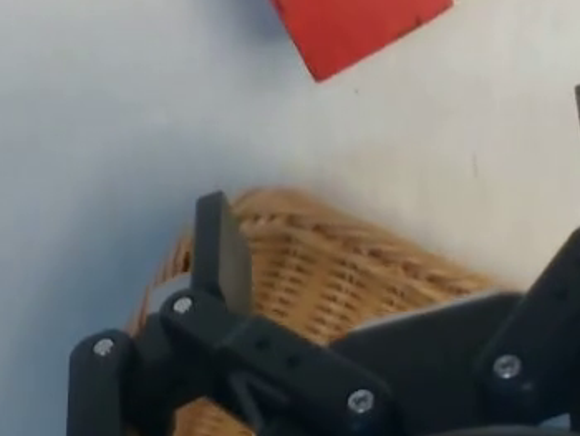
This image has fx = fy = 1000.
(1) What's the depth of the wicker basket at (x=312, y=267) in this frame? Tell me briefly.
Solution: 40.6cm, roughly.
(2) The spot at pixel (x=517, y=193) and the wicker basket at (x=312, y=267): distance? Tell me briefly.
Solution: My estimate is 8.9cm.
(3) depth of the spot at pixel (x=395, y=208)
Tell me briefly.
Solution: Approximately 41.3cm.
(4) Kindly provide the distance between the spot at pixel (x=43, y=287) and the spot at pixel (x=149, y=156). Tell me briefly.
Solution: I get 7.5cm.
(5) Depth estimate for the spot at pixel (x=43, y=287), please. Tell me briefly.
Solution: I'd say 41.8cm.
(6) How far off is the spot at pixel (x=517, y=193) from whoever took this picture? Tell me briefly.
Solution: The camera is 41.5cm from the spot at pixel (x=517, y=193).
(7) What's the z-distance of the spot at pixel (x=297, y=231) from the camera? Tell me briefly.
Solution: Looks like 34.4cm.
